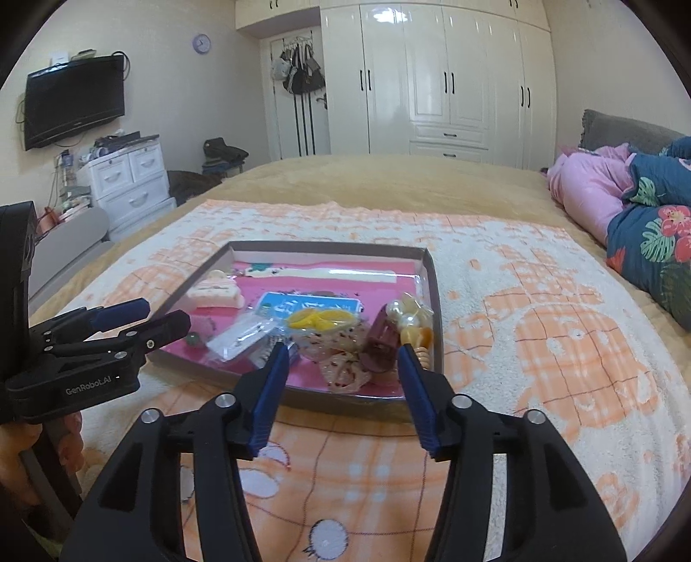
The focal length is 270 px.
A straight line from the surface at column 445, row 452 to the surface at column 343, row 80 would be 2.8 meters long.
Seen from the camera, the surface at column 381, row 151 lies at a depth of 2.4 meters.
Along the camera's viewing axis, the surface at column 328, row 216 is 0.5 meters out.
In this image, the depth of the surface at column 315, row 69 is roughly 2.3 meters.
